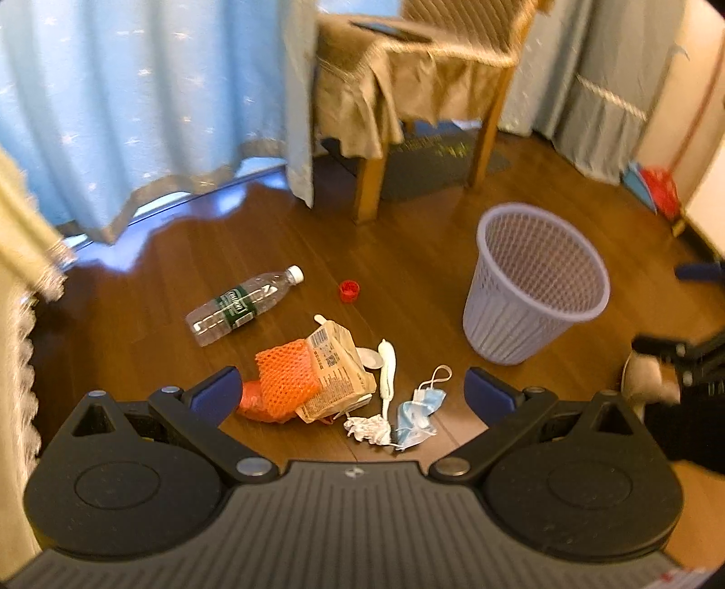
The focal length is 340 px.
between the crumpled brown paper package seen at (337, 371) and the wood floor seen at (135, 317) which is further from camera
the wood floor
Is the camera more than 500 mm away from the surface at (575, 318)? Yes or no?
no
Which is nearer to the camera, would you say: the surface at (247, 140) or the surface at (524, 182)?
the surface at (247, 140)
